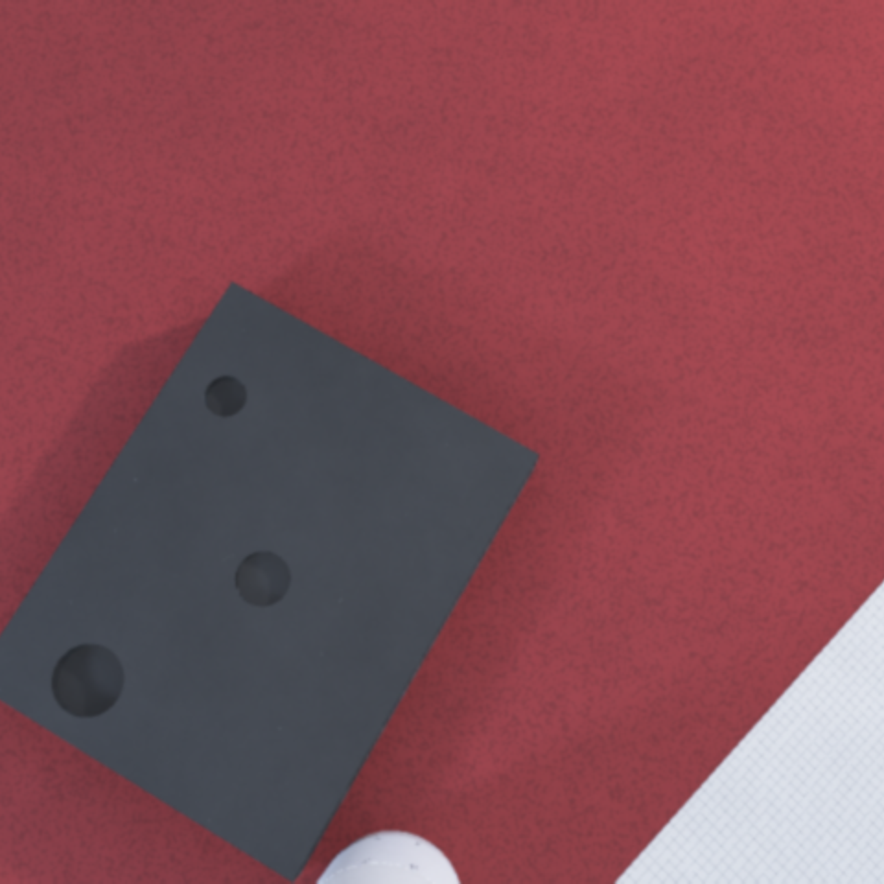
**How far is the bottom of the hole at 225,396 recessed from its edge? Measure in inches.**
0.2

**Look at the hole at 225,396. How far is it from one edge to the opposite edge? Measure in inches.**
0.6

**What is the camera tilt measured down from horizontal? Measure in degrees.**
77

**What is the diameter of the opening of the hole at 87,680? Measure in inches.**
1.0

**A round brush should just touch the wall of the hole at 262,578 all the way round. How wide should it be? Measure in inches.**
0.8

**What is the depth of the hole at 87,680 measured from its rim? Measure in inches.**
0.3

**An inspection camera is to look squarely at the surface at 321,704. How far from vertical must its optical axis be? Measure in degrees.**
0

